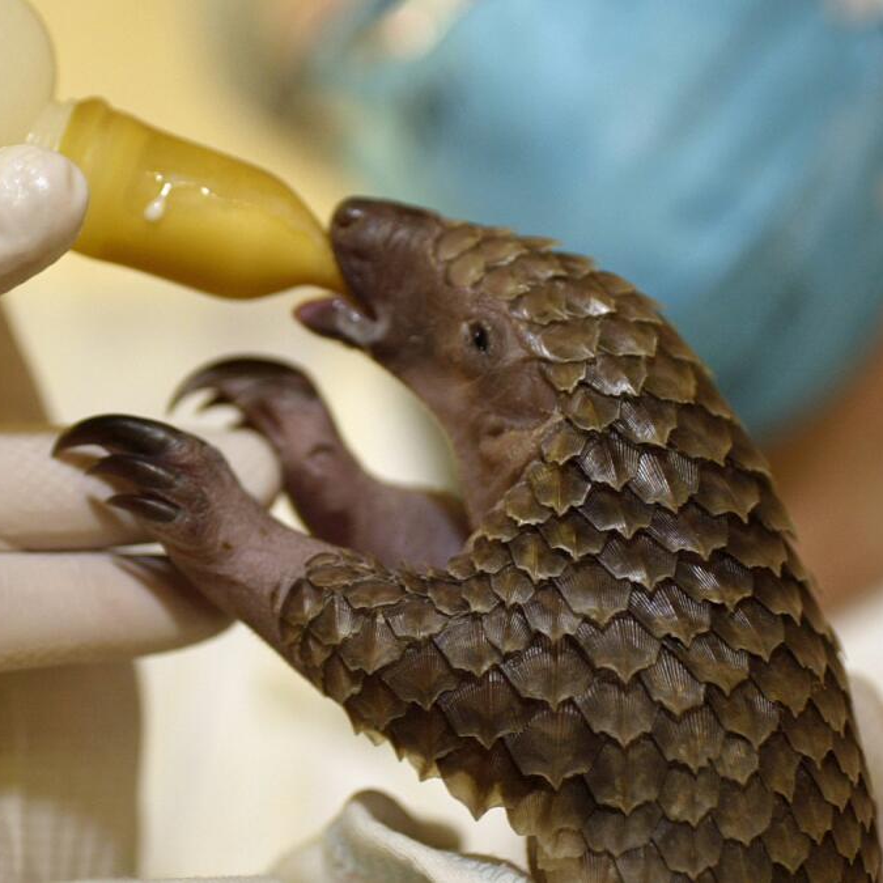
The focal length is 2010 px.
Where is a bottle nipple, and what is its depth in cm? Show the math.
Pixel: (191, 209)
Endpoints: (59, 147), (342, 284)
Apparent size = √((342 - 59)² + (284 - 147)²) = 314 px
True size ≈ 5.0 cm
Distance from the camera = focal length · true size / apparent size = 2010 · 5.0 / 314 = 32.0 cm
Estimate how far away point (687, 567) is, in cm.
29.5
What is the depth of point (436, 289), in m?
0.327
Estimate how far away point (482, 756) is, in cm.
29.5
